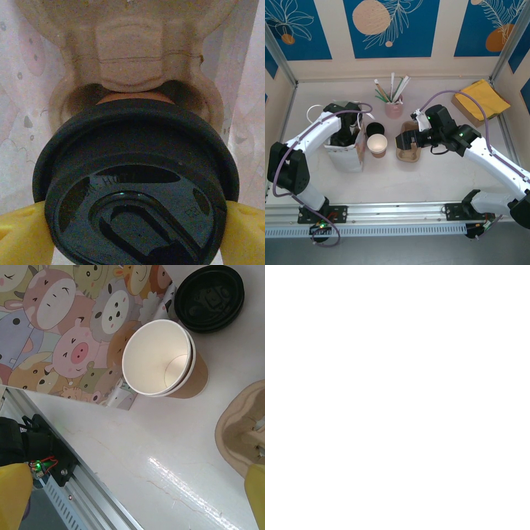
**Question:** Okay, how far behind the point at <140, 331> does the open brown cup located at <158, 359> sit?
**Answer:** 4.8cm, approximately.

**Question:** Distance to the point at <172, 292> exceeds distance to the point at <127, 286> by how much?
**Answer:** 6.8cm.

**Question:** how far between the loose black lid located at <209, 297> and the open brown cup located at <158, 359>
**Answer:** Around 11.4cm, point to point.

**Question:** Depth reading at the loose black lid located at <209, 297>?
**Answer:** I'd estimate 30.5cm.

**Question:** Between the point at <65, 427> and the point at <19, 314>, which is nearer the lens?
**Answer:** The point at <19, 314> sits closer.

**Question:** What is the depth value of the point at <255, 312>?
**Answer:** The point at <255, 312> sits about 28.5cm away.

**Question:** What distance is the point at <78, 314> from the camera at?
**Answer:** Roughly 21.9cm from the viewpoint.

